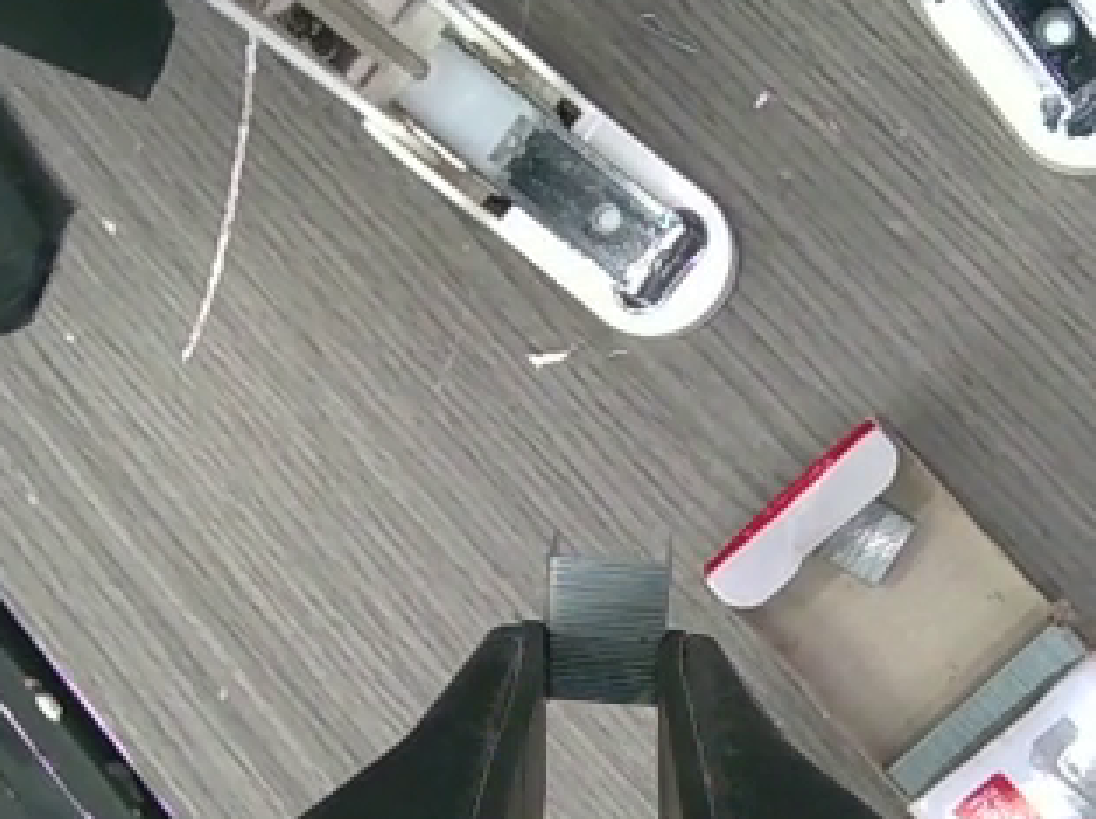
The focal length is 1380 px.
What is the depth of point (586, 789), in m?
0.244
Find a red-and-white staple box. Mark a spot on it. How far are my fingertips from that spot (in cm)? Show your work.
Where the fingertips would meet: at (601, 660), depth ≈ 14.9 cm
Red-and-white staple box: at (1010, 708), depth ≈ 21.6 cm
Forward = object depth - fingertip depth = 21.6 - 14.9 = 6.7 cm
Right of the fingertips ≈ 6.3 cm
Down from the fingertips ≈ 1.6 cm
Straight-line distance = √(forward² + right² + down²) = √(6.7² + 6.3² + 1.6²) = 9.3 cm
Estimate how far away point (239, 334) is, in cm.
26.0
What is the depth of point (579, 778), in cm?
24.5
